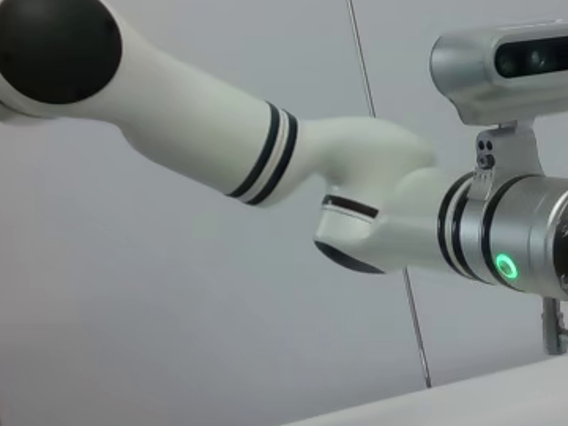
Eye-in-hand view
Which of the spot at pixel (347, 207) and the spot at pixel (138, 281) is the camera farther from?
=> The spot at pixel (138, 281)
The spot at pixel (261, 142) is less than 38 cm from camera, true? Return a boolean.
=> False
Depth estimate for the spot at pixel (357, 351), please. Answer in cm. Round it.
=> ~93 cm
